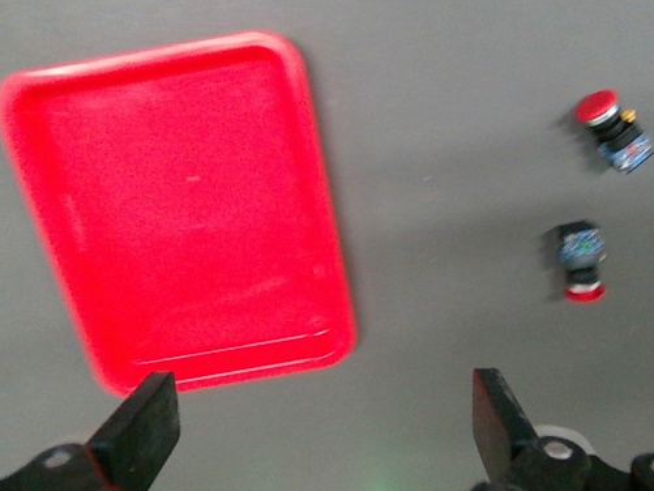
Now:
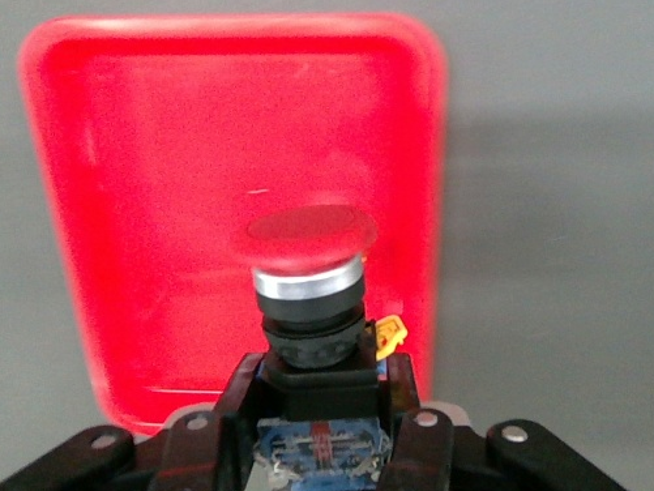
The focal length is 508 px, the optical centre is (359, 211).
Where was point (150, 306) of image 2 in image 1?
[126, 290]
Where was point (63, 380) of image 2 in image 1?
[65, 369]
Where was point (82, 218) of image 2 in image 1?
[61, 225]
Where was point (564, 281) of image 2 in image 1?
[445, 211]
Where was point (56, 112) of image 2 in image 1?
[29, 144]
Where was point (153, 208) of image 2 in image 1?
[115, 208]
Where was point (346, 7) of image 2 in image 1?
[232, 30]
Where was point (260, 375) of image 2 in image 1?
on the gripper
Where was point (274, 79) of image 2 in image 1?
[190, 92]
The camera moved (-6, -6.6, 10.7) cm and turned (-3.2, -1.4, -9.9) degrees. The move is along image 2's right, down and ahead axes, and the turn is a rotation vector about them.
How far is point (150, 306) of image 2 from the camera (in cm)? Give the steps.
Match in image 1: (126, 290)
Lens distortion: small
Without the rotation = (126, 290) rotated by (3.2, 1.4, 9.9) degrees = (134, 221)
Shift in y = 221 - 306 = -85 px
Pixels from centre = 221 - 211 = 10 px
Depth = (focal length * move down - pixels from centre * move ahead) / shift = (508 * (-6.6) - 10 * 10.7) / (-85) = (-3352.8 - 107) / (-85) = -3459.8 / (-85) = 40.7 cm
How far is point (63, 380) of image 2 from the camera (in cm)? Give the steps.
Match in image 1: (65, 369)
Lens distortion: small
Without the rotation = (65, 369) rotated by (3.2, 1.4, 9.9) degrees = (65, 286)
Shift in y = 286 - 380 = -94 px
Pixels from centre = 286 - 211 = 75 px
Depth = (focal length * move down - pixels from centre * move ahead) / shift = (508 * (-6.6) - 75 * 10.7) / (-94) = (-3352.8 - 802.5) / (-94) = -4155.3 / (-94) = 44.2 cm
